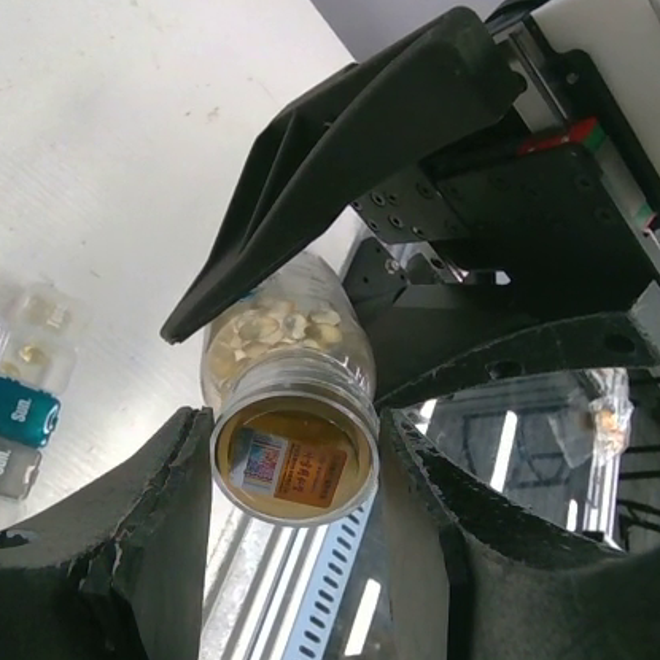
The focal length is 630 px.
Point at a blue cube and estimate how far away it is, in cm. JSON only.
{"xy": [8, 409], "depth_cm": 31.8}
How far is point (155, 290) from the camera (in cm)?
41.7
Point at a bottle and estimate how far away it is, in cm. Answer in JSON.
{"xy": [288, 366], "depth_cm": 14.7}
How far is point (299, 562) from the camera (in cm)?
46.4
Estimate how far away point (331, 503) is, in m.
0.14
